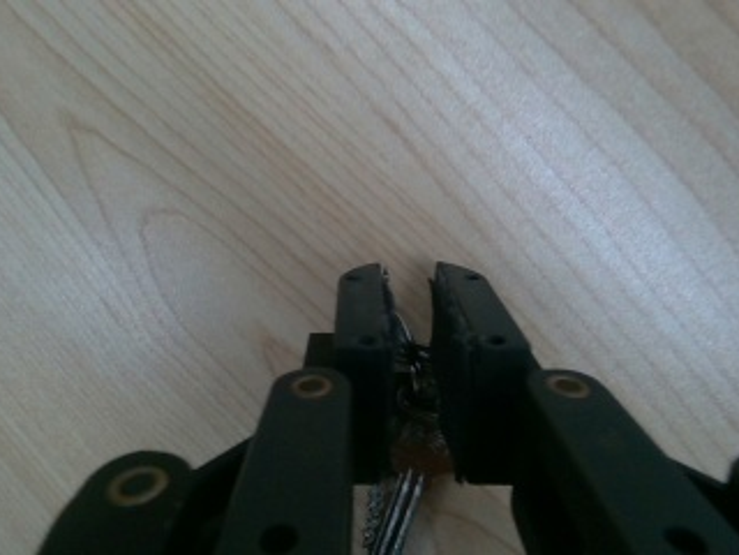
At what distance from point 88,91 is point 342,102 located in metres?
0.06

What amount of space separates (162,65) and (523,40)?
83mm

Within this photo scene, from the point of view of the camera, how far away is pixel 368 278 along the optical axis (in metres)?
0.09

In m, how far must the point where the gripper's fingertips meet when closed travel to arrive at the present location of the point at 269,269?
0.03

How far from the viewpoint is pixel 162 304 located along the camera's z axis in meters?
0.12

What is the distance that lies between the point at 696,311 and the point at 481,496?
0.211ft

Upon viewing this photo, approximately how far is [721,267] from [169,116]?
130 mm

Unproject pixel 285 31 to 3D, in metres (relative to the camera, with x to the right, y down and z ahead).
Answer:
(-0.019, -0.056, 0.114)

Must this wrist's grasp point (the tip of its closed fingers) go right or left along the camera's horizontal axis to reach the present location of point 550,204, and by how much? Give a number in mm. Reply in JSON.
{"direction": "right", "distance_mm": 32}

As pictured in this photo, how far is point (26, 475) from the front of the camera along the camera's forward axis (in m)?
0.13

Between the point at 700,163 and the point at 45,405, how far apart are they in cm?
16.8

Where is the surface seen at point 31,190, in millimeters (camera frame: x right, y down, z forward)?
(-85, -22, 124)

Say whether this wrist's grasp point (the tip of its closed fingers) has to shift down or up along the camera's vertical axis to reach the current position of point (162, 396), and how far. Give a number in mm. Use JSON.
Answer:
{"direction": "down", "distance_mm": 24}

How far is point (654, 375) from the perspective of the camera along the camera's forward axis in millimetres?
113

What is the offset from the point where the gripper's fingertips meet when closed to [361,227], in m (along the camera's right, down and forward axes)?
(-0.010, -0.018, 0.004)

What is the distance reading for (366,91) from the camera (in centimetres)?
11.3

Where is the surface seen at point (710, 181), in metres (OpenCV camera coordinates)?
(0.073, -0.021, 0.107)

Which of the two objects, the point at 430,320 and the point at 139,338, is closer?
the point at 430,320

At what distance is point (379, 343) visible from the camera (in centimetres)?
7.3

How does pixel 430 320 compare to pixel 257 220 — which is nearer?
pixel 430 320

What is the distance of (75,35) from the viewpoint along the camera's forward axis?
11.9 cm

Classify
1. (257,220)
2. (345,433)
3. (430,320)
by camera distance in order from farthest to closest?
(257,220), (430,320), (345,433)

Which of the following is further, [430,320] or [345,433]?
[430,320]

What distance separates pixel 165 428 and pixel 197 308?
3.3 centimetres

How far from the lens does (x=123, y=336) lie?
0.12 meters

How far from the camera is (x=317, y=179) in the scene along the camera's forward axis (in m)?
0.12

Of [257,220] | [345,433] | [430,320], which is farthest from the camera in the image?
[257,220]
